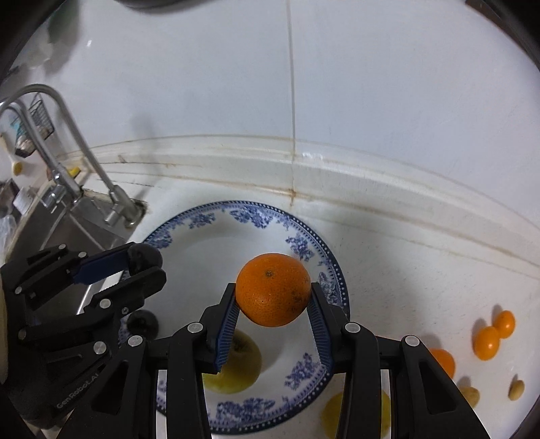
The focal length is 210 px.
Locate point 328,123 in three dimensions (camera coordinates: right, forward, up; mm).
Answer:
(51, 167, 98)

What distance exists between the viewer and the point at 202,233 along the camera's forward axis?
0.669ft

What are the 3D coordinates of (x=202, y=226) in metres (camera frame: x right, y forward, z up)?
(-0.072, 0.207, 0.006)

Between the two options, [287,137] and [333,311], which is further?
[287,137]

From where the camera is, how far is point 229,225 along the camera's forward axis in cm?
20.6

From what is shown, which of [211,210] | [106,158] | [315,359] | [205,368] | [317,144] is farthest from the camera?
[106,158]

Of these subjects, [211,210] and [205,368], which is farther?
[211,210]

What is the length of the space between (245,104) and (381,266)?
7.98 inches

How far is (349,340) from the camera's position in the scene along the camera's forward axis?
7.0 centimetres

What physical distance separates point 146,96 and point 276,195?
21.2cm

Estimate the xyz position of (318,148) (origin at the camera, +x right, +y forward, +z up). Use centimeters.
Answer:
(4.5, 19.2, 8.3)

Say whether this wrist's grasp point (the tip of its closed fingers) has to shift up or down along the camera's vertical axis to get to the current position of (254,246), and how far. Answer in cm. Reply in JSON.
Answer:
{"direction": "up", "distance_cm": 2.4}

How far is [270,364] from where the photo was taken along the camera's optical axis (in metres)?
0.133

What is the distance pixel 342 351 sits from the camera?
67mm

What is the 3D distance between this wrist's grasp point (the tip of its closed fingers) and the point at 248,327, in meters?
0.049

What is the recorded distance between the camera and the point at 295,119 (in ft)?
0.570

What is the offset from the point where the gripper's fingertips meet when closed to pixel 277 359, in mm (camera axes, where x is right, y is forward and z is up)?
(3, 5, -58)

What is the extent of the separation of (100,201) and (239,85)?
1.112ft

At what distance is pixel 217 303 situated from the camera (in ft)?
0.541

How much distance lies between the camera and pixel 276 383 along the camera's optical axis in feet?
0.398

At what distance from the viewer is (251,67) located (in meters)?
0.139

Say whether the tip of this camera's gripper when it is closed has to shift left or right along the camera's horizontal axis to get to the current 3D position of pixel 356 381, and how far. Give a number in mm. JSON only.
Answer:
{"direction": "right", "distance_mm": 25}

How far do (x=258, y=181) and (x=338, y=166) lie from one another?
93 mm

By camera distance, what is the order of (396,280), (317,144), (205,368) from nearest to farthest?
(205,368), (396,280), (317,144)

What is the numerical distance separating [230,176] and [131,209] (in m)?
0.151

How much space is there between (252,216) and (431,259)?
196 mm

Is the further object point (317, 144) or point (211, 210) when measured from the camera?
point (211, 210)
